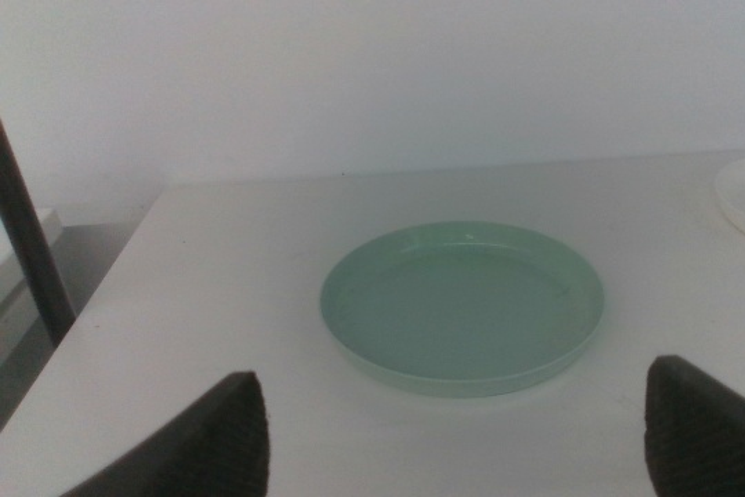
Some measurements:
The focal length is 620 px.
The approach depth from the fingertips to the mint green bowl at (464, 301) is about 28.1 centimeters.
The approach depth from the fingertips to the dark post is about 27.1 centimeters.
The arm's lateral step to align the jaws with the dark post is 26.4 centimeters left.
